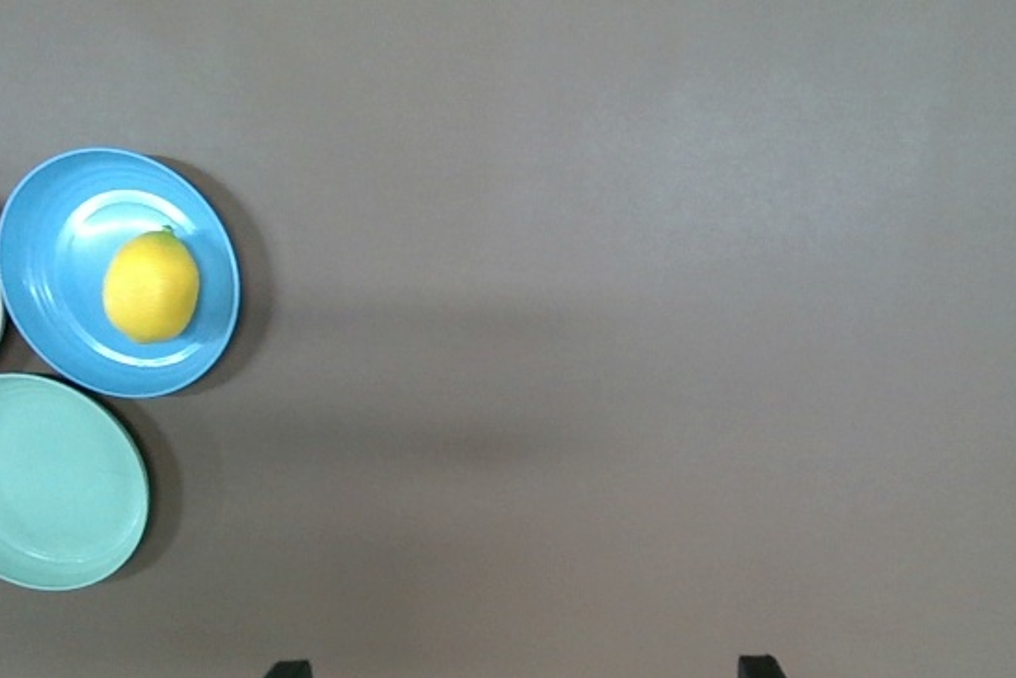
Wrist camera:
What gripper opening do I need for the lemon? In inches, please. Roughly 3 in
